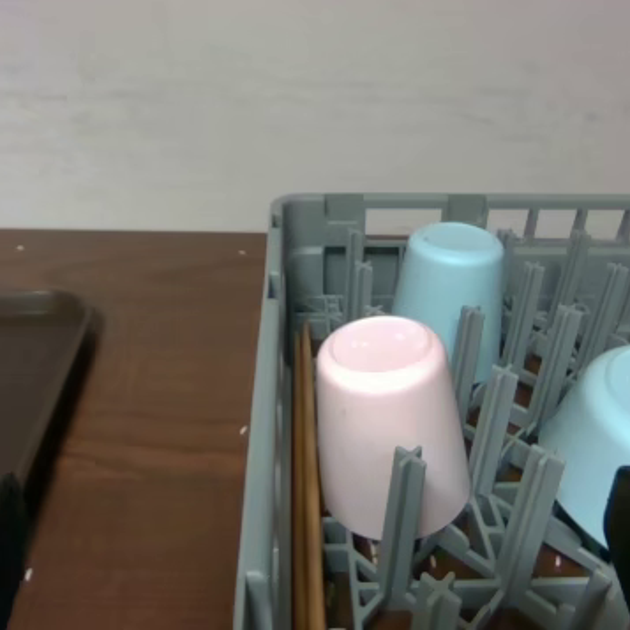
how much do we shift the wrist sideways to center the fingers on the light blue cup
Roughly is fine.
right: 8 centimeters
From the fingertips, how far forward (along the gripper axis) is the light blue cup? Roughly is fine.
about 24 centimeters
